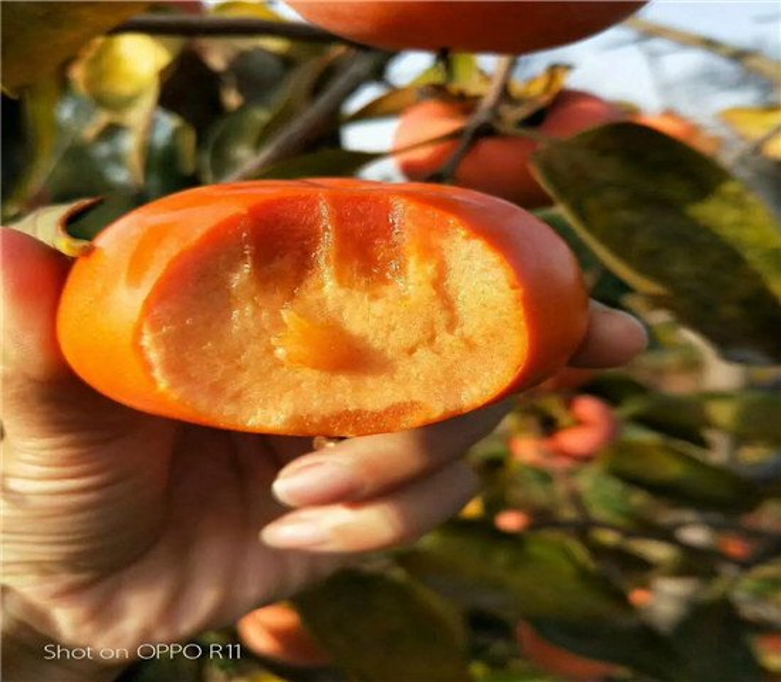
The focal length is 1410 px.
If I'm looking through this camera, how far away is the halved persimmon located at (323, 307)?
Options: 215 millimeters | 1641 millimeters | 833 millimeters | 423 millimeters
215 millimeters

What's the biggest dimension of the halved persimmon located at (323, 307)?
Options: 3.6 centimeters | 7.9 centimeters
7.9 centimeters

